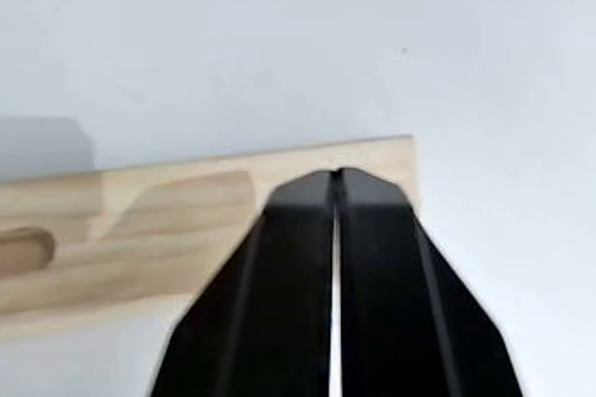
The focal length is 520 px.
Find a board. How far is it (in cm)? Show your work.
Position in the image: (160, 216)
Endpoints: (79, 175), (96, 318)
Size in the image = √((96 - 79)² + (318 - 175)²) = 144 px
Real size ≈ 3.8 cm
Depth = focal length × real size / size in the image = 520 × 3.8 / 144 = 13.7 cm
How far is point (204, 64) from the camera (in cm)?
15.9
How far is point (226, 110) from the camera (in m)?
0.156
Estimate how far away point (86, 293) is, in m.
0.138
